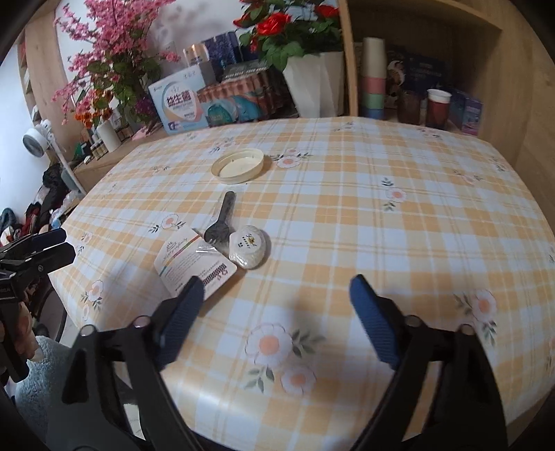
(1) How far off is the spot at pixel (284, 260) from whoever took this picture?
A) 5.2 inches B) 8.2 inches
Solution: B
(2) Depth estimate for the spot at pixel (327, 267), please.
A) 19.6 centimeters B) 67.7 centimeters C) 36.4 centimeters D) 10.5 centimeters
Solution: A
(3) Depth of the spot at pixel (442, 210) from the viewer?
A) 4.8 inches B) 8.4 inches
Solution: B
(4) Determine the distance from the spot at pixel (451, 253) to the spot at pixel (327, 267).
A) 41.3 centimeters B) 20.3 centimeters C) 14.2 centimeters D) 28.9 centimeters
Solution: C
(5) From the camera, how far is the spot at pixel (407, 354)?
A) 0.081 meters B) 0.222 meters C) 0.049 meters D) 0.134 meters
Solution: C
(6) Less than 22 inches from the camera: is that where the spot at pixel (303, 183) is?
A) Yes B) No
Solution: A
